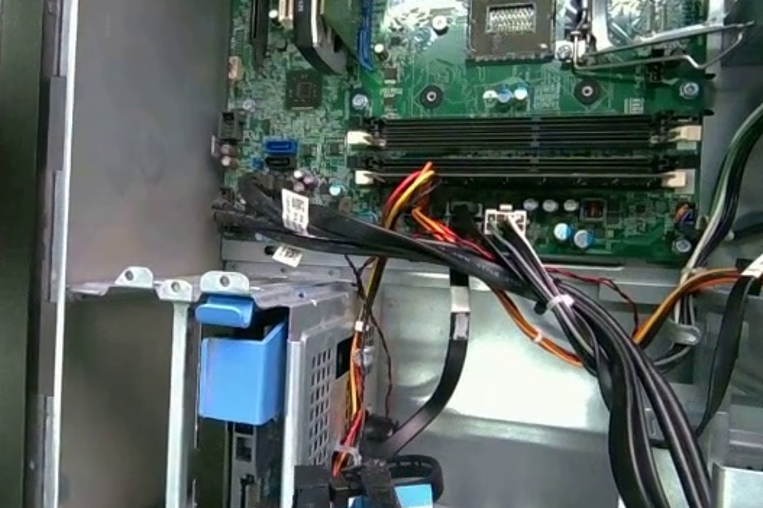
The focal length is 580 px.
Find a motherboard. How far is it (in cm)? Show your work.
Position in the image: (488, 39)
Opposite edges: (229, 74), (708, 81)
Apparent span = √((708 − 229)² + (81 − 74)²) = 479 px
Actual span ≈ 24.1 cm
Distance from the camera = focal length × actual span / apparent span = 580 × 24.1 / 479 = 29.2 cm
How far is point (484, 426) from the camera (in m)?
0.31
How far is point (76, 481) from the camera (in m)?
0.23
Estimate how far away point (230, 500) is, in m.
0.19
